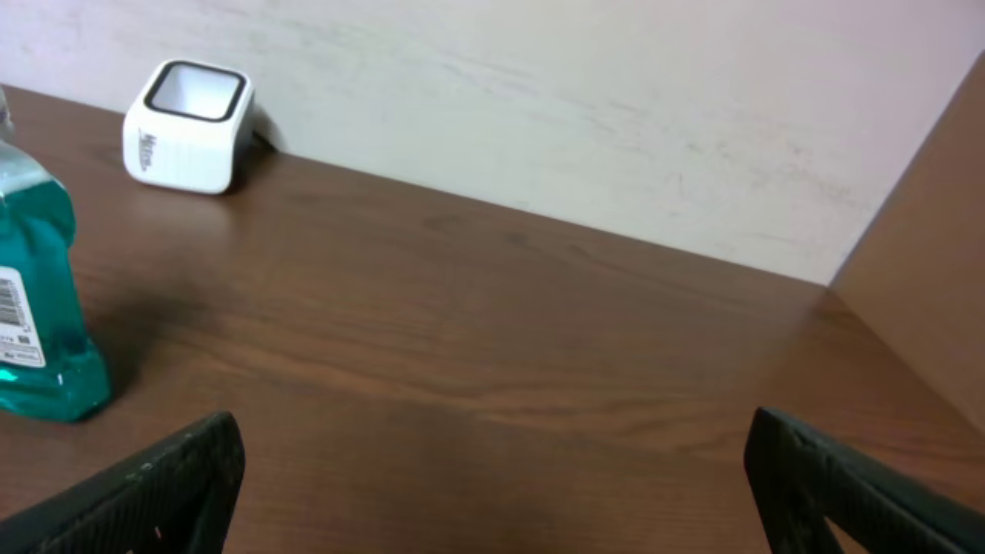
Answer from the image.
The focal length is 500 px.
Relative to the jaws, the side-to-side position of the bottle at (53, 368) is 197 mm to the left.
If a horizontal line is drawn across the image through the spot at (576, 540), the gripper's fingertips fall above it.
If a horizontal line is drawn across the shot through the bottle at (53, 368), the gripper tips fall below it.
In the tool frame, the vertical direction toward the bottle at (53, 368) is down.
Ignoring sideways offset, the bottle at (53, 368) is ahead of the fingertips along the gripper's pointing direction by 112 mm.
